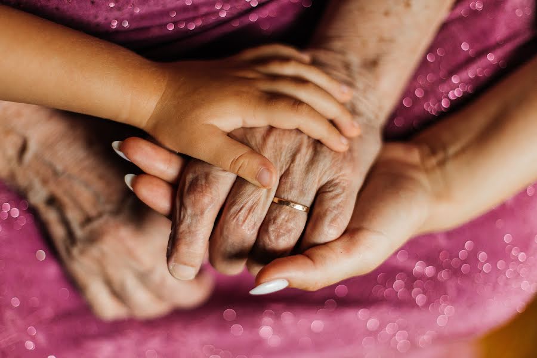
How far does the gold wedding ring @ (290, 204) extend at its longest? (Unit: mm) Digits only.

20

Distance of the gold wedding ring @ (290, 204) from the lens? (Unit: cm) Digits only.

33

